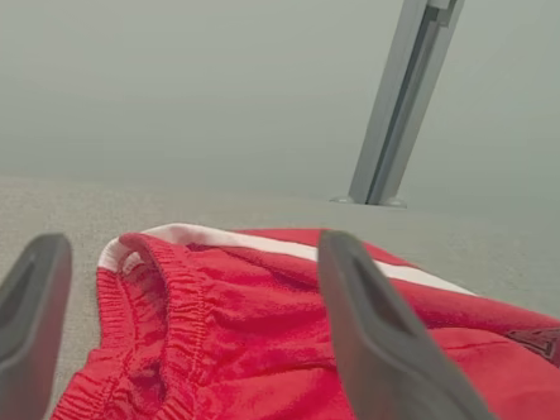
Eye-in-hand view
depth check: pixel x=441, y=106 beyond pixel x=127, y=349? Yes
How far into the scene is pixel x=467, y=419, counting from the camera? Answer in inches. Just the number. 2.8
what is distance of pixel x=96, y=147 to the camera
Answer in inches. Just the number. 28.6
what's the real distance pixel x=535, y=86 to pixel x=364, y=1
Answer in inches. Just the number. 10.3
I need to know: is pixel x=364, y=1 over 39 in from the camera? No
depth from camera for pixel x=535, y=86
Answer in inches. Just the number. 32.6
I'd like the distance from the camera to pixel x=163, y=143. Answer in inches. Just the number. 29.4
